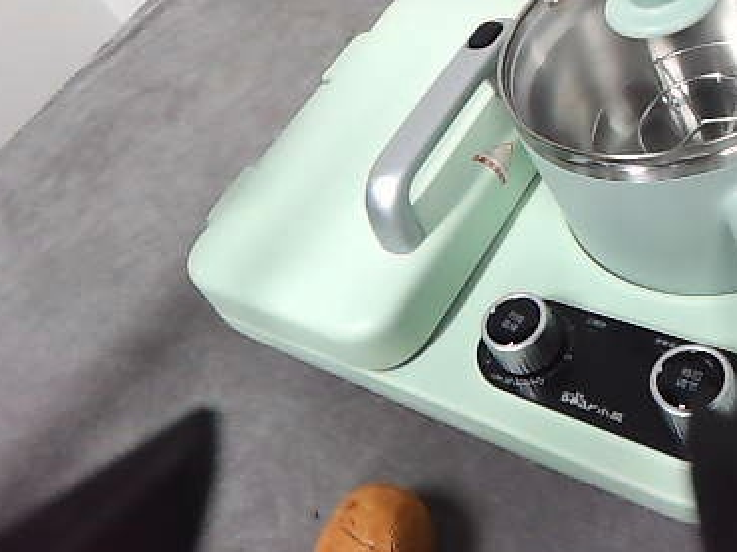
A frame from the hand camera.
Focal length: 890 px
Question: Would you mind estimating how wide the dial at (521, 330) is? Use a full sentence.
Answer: From the image, the width of the dial at (521, 330) is estimated at 3.3 centimeters.

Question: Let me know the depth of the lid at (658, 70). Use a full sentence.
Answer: The distance from the camera to the lid at (658, 70) is 39.5 centimeters.

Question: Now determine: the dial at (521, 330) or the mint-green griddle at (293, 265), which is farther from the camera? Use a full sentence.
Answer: Checking the dial at (521, 330) against the mint-green griddle at (293, 265), the farther from the camera turns out to be the mint-green griddle.

